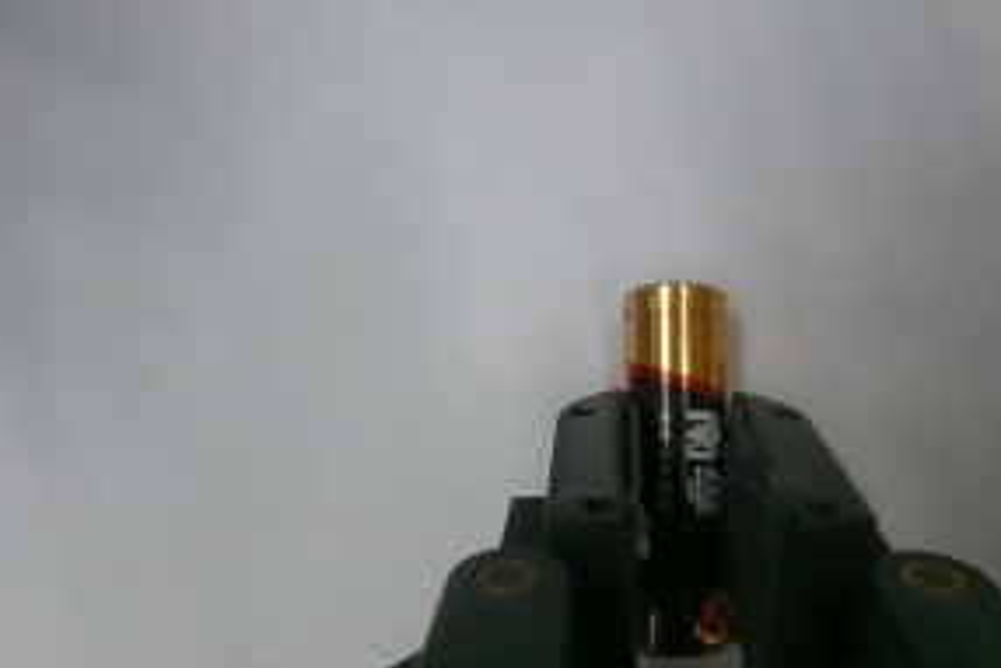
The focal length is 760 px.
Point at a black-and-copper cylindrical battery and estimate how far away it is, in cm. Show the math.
Position in the image: (670, 309)
Endpoints: (677, 285), (677, 652)
Size in pixels = 652 - 285 = 367 px
Real size ≈ 4.4 cm
Depth = focal length × real size / size in pixels = 760 × 4.4 / 367 = 9.1 cm
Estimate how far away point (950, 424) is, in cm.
11.3
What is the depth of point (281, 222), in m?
0.122
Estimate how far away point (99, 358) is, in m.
0.121
